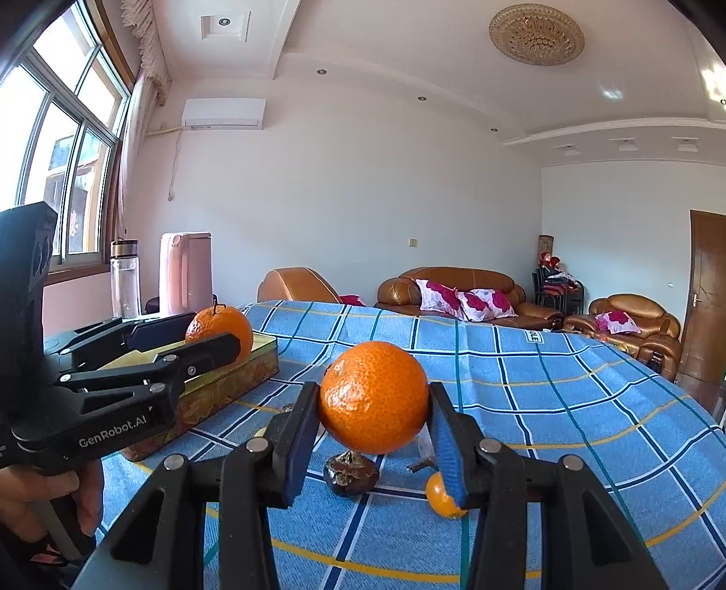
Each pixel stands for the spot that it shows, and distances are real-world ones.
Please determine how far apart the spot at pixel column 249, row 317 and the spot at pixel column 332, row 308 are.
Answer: approx. 18.7 cm
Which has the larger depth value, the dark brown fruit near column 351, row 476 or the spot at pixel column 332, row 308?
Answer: the spot at pixel column 332, row 308
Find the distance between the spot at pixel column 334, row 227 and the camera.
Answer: approx. 277.1 cm
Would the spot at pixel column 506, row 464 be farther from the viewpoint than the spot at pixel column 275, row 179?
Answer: no
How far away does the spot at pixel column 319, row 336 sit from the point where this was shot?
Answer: approx. 54.7 cm
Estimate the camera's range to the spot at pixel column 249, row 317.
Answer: approx. 60.3 cm
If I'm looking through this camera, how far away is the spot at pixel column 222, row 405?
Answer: approx. 30.0 cm
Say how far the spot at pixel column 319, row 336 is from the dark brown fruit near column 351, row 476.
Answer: approx. 37.6 cm
